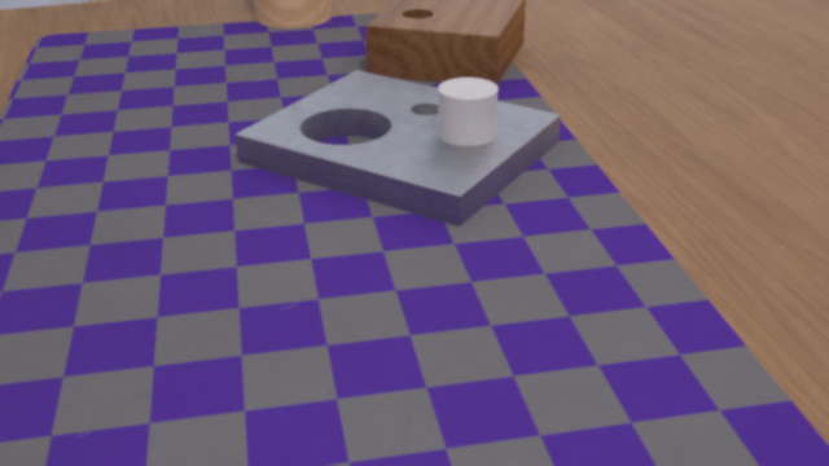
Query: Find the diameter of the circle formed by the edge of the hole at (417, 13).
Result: 0.6 inches.
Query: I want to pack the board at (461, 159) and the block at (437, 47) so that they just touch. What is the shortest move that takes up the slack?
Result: 1.0 inches.
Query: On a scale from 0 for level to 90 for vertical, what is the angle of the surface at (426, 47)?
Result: 90 degrees.
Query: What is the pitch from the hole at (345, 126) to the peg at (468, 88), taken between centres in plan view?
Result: 1.9 inches.
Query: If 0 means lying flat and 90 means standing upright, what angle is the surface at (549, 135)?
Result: 90 degrees.
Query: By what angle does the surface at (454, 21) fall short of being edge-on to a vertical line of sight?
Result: 90 degrees.
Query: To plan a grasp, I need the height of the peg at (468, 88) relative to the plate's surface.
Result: 0.7 inches.
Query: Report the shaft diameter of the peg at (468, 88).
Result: 0.9 inches.
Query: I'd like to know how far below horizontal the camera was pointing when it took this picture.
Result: 30 degrees.
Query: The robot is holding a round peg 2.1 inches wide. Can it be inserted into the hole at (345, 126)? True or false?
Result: False.
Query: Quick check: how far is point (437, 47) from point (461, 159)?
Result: 4.4 inches.
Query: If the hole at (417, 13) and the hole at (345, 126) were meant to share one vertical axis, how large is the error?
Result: 4.4 inches.
